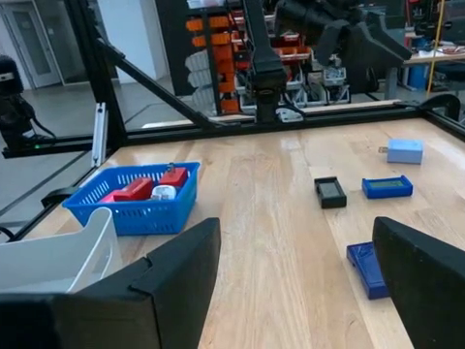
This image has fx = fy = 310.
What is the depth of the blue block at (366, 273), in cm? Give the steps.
Physical size: about 5.7 cm
Endpoints: (358, 244), (375, 299)
Size in the image = sqrt((375 - 358)^2 + (299 - 244)^2) = 58 px
Depth = focal length * physical size / size in the image = 310 * 5.7 / 58 = 30.5 cm
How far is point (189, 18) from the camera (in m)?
2.521
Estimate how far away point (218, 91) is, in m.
2.671
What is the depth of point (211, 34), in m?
2.490
